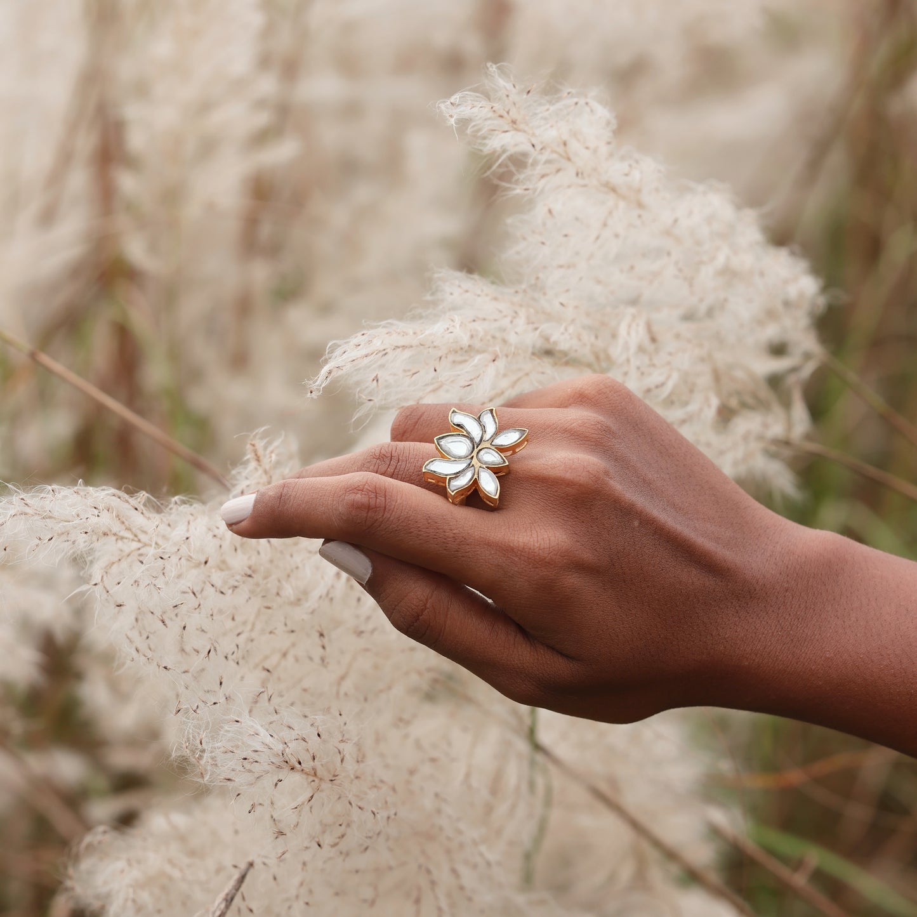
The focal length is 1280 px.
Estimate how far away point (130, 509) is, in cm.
38.5
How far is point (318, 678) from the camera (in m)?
0.42
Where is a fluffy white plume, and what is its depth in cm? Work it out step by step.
Pixel: (607, 292)
Endpoints: (442, 273), (816, 350)
Span in pixels = sqrt((816 - 442)^2 + (350 - 273)^2) = 382 px
Physical span: about 13.3 cm
Depth = focal length * physical span / span in pixels = 1280 * 13.3 / 382 = 44.6 cm
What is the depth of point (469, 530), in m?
0.36
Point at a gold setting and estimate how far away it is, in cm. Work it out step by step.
Pixel: (474, 455)
Endpoints: (445, 494), (499, 424)
Span in pixels = sqrt((499 - 445)^2 + (494 - 424)^2) = 88 px
Physical span: about 2.6 cm
Depth = focal length * physical span / span in pixels = 1280 * 2.6 / 88 = 37.8 cm
